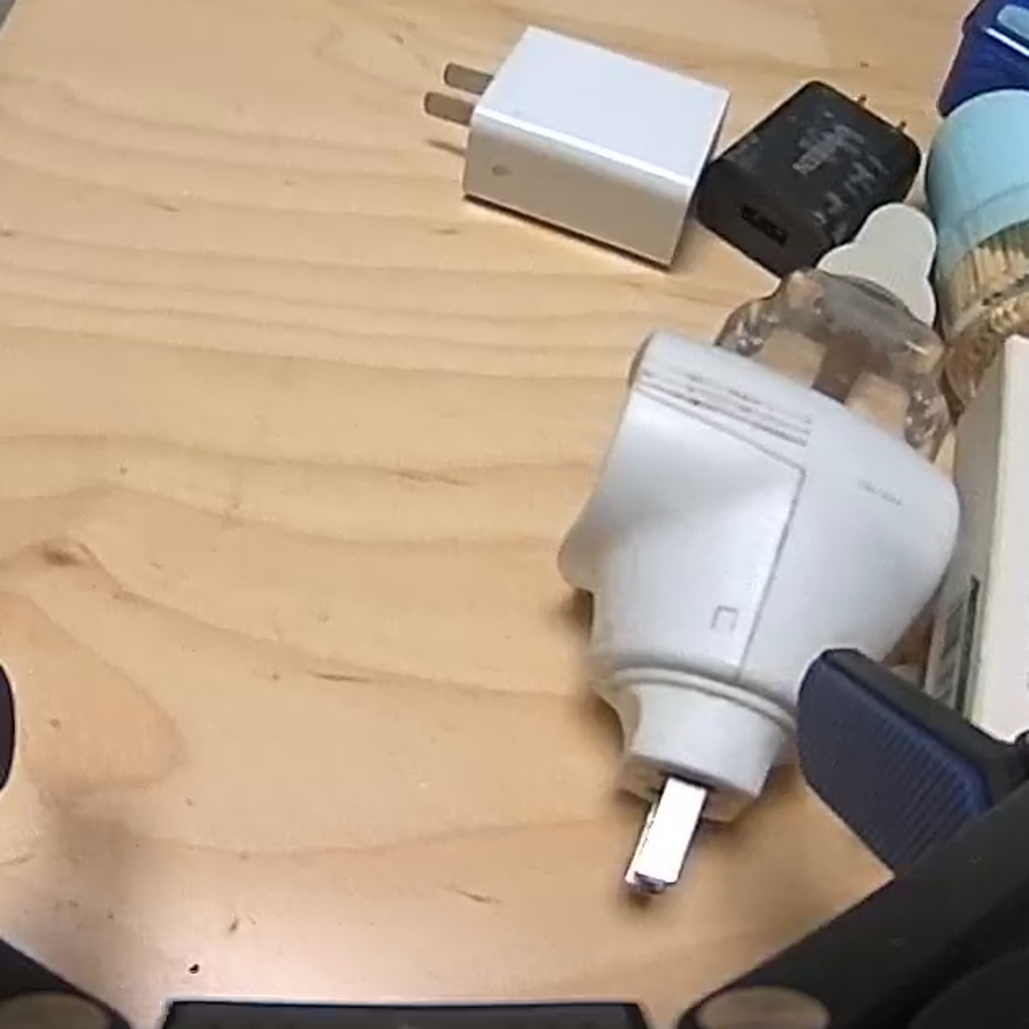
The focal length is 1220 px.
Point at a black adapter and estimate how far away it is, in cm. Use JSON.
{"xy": [811, 175], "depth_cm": 25.0}
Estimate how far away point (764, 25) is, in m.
0.32
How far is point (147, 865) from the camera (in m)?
0.17
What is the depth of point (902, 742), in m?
0.11
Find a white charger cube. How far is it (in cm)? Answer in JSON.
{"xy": [599, 141], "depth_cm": 24.4}
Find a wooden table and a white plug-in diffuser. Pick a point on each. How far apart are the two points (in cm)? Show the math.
Wooden table: at (250, 317), depth ≈ 24.3 cm
White plug-in diffuser: at (749, 560), depth ≈ 16.1 cm
Offset across the image ≈ 8.7 cm
Depth offset = 24.3 - 16.1 = 8.2 cm
Total distance = √(offset across the image² + depth offset²) = √(8.7² + 8.2²) = 12.0 cm
